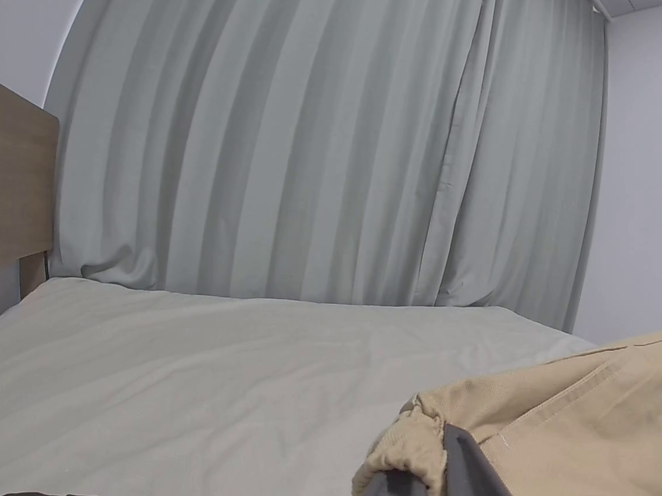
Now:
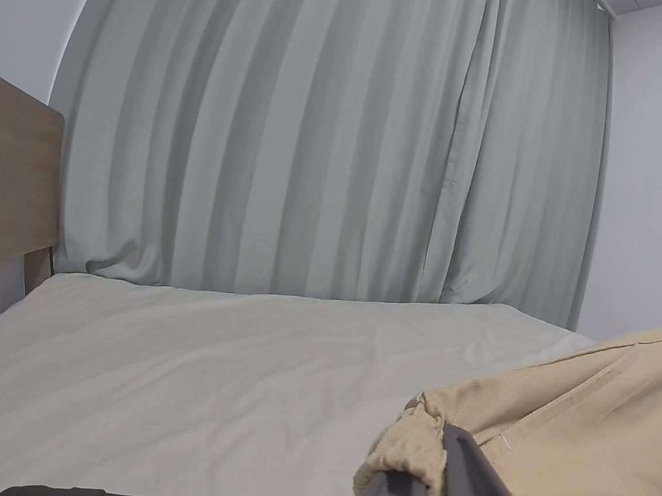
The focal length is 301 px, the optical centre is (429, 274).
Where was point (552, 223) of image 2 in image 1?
[548, 225]
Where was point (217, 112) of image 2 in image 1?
[212, 116]
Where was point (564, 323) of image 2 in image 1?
[560, 326]
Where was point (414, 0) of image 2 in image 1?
[410, 3]
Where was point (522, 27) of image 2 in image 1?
[518, 30]
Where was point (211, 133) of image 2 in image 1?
[206, 136]
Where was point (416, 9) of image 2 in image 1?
[411, 11]
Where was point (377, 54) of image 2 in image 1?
[372, 57]
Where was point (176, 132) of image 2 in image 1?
[171, 136]
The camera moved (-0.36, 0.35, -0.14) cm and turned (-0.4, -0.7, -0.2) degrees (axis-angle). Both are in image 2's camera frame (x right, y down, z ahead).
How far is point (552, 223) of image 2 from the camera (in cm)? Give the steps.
Match in image 1: (548, 225)
Lens distortion: small
With the camera's turn undone = (548, 225) rotated by (0.4, 0.7, 0.2) degrees = (553, 223)
Disparity in x = 553 - 552 = 1 px, too small to triangulate
Depth ≈ 175.6 cm
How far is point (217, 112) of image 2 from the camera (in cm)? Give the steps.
Match in image 1: (212, 116)
Lens distortion: too large to triangulate
Depth ≈ 76.3 cm
